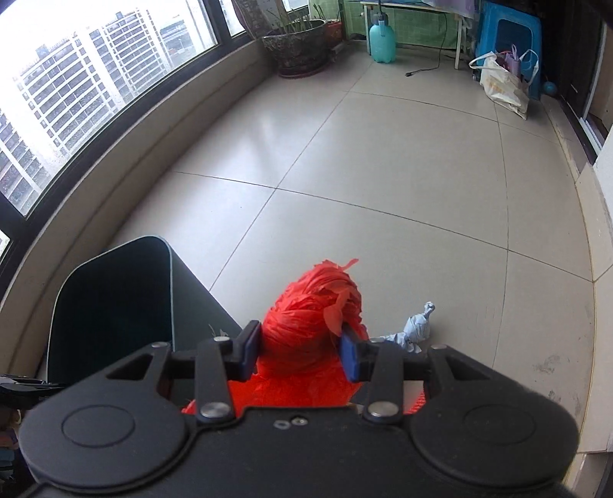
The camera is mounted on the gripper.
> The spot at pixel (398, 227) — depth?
about 61.1 cm
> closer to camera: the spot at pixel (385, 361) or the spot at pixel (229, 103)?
the spot at pixel (385, 361)
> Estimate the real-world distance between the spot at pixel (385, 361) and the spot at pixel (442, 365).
about 1.8 cm
